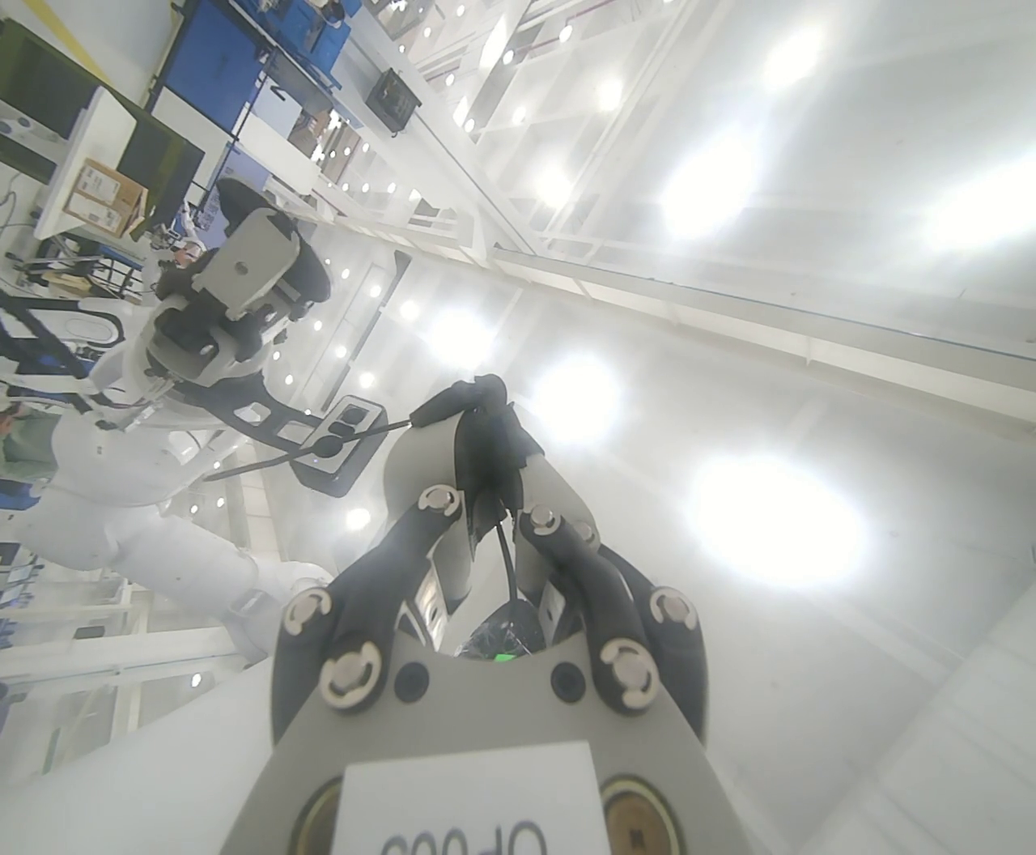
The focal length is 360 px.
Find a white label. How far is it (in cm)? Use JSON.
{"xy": [534, 800], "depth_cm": 4.6}
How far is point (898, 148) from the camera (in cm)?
350.8
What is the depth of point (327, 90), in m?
4.512
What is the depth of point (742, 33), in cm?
454.8
